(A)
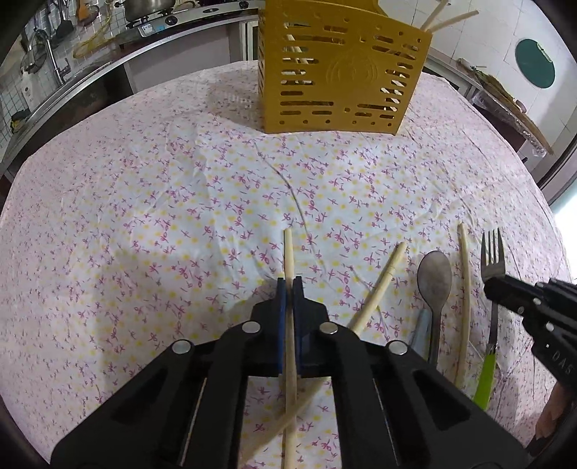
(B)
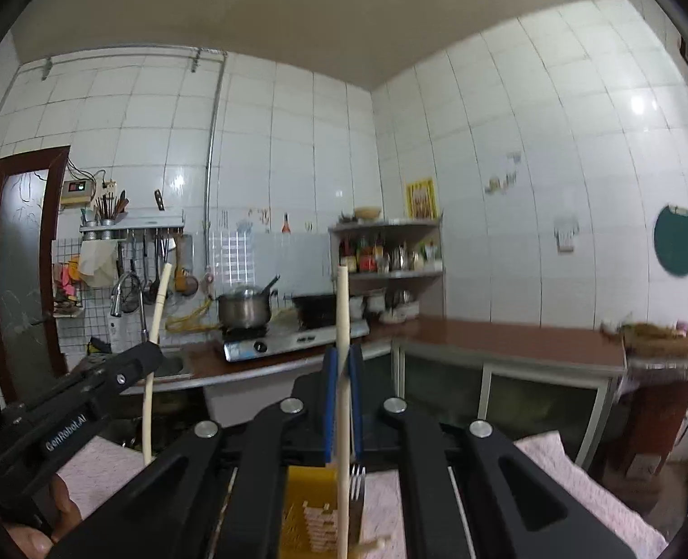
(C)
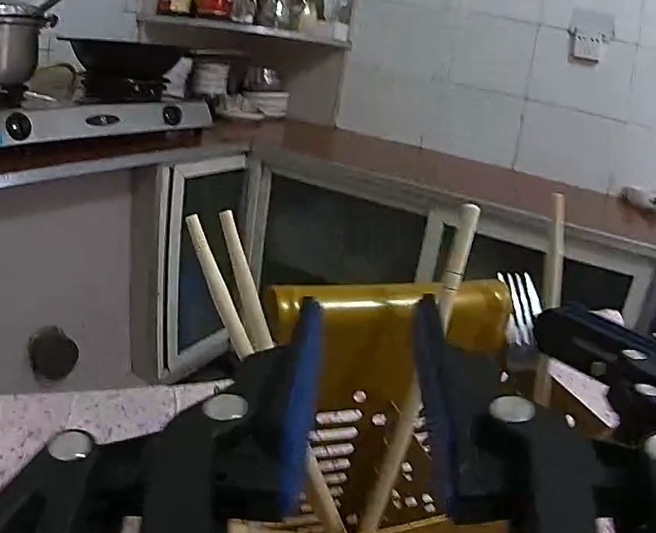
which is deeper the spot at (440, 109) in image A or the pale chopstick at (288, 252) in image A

spot at (440, 109) in image A

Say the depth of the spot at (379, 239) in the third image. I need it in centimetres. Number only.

124.8

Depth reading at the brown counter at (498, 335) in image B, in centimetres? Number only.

116.0

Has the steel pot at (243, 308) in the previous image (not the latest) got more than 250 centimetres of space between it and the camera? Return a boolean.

False

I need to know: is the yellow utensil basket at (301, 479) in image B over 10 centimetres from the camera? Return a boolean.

True

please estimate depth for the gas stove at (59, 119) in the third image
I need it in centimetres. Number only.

85.4

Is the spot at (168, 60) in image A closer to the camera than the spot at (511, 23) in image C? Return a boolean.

True

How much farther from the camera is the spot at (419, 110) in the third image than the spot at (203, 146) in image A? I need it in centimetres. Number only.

146.3

